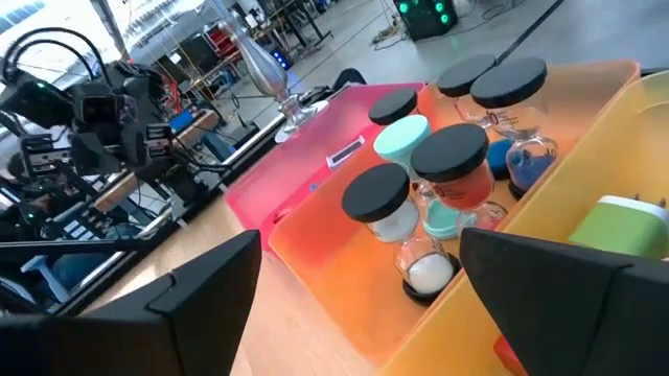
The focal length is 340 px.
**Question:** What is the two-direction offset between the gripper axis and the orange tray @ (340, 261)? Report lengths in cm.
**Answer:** You'd move 0.4 cm left and 13.2 cm down.

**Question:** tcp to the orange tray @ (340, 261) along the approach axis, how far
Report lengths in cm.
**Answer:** 19.5 cm along the approach axis.

